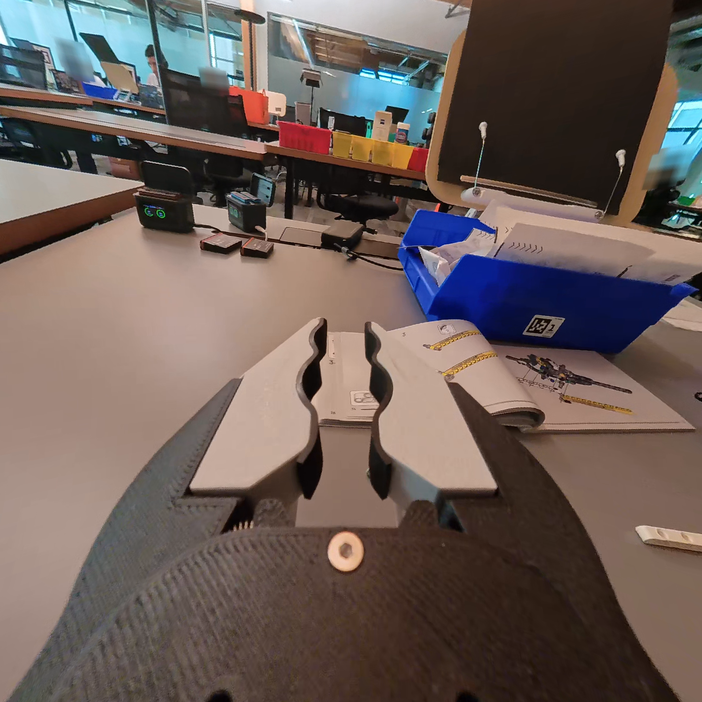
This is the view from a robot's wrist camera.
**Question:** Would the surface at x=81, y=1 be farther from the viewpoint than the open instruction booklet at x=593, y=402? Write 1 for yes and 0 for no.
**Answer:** 1

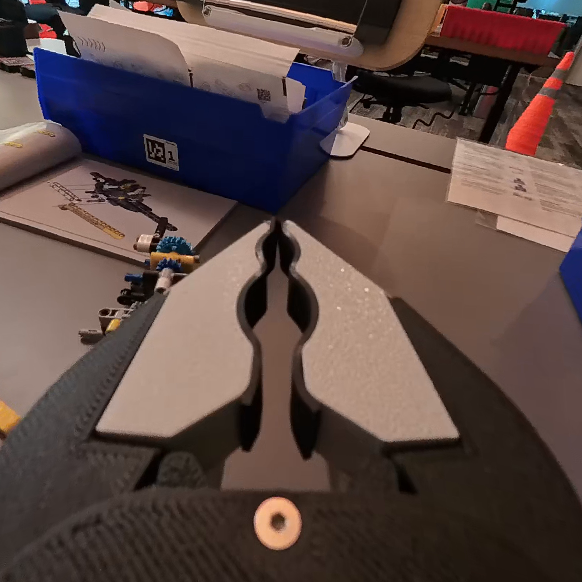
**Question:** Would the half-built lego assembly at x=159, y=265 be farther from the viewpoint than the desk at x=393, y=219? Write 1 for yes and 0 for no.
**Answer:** 0

